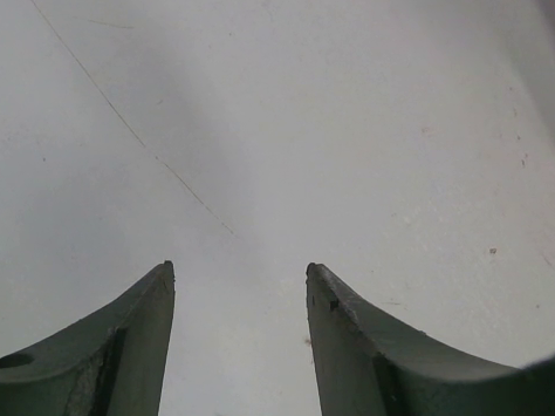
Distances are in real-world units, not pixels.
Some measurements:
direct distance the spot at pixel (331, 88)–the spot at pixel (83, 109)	14.7 cm
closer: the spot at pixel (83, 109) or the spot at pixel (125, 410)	the spot at pixel (125, 410)
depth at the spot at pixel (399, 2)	28.2 cm
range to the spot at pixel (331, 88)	27.8 cm
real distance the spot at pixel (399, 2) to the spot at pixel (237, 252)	17.9 cm
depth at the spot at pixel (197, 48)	26.7 cm
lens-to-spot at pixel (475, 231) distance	29.2 cm
